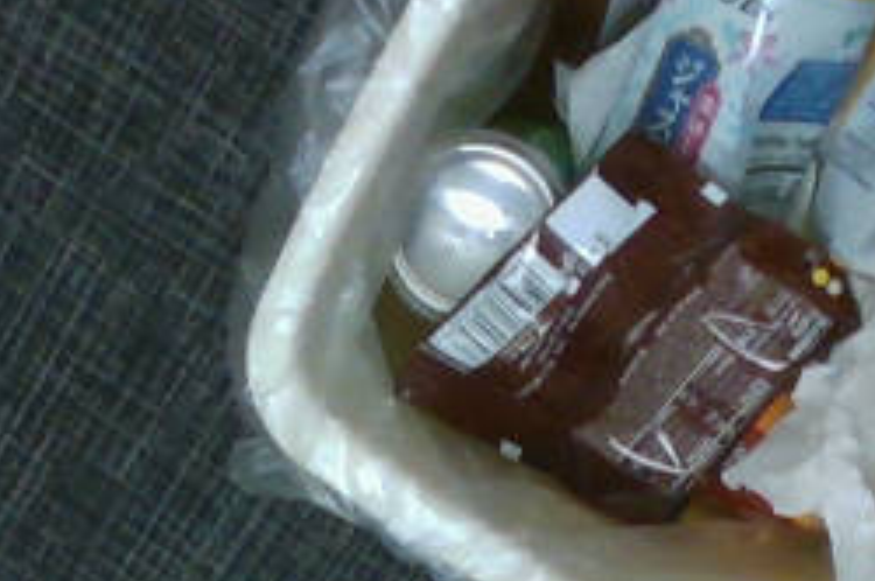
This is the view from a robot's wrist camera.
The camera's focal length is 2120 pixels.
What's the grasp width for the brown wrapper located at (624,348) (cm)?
9.1 centimeters
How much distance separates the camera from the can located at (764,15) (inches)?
22.1 inches
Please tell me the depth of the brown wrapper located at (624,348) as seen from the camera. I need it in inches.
23.2 inches
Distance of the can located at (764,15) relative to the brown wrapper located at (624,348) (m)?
0.093 meters
